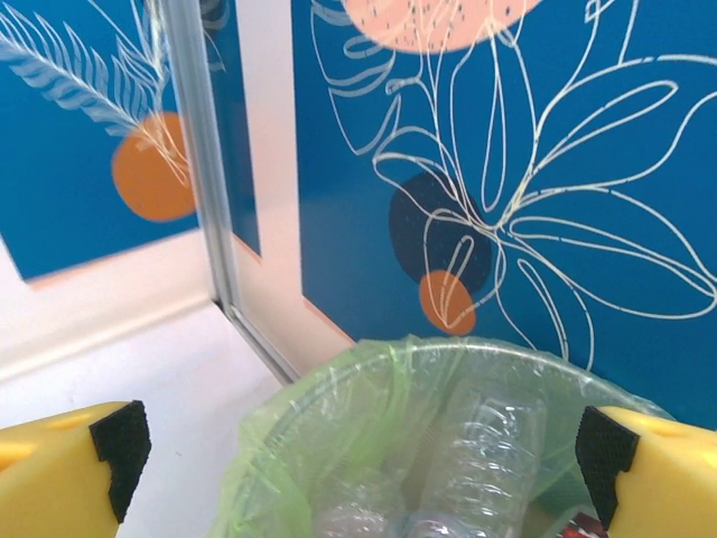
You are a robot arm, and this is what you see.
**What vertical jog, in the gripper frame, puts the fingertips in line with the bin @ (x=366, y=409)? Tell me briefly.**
Go 13.9 cm down.

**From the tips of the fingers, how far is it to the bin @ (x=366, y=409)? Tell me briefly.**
About 20.3 cm.

